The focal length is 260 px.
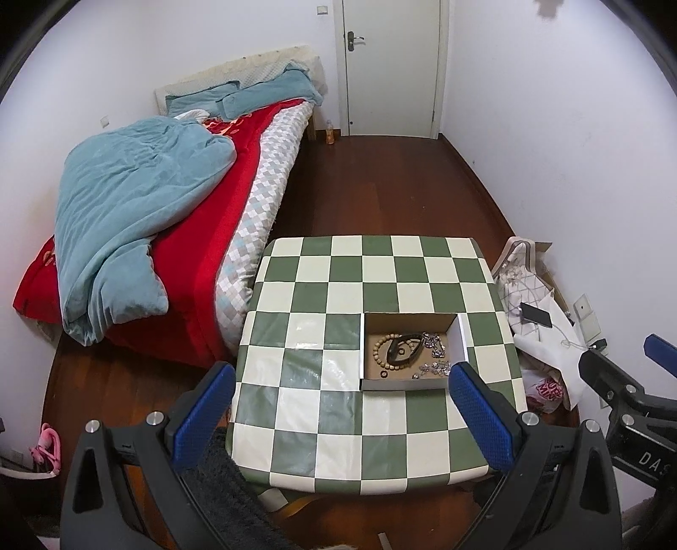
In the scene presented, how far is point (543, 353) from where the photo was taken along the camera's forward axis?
2.076ft

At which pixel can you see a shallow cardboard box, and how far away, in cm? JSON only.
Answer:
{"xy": [413, 320], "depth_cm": 46.1}

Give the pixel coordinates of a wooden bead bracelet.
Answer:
(376, 353)

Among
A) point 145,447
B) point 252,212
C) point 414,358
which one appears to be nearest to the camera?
point 145,447

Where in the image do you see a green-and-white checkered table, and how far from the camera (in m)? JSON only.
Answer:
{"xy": [339, 423], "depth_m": 0.403}

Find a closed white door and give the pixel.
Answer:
[392, 64]

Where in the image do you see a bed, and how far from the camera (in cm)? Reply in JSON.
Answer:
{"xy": [178, 212], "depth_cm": 64.3}

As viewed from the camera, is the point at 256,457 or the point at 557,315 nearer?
the point at 256,457

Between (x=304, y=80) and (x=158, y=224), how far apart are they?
1.734 meters

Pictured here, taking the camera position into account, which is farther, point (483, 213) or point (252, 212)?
point (483, 213)

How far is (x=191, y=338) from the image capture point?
60.4 cm

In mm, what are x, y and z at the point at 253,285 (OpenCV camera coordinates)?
(-219, -5, 630)

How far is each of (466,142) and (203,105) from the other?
2162 mm

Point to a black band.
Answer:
(404,346)

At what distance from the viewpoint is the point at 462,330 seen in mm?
419

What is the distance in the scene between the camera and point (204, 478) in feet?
0.909

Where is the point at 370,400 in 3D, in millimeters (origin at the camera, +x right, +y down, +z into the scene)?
(54, 200, 425)

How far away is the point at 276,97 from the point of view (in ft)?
4.877

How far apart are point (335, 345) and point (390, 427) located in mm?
186

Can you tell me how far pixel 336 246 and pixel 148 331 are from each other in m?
0.611

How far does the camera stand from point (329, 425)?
0.400 meters

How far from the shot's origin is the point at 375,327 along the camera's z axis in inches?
18.87

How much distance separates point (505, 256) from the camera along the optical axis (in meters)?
0.855
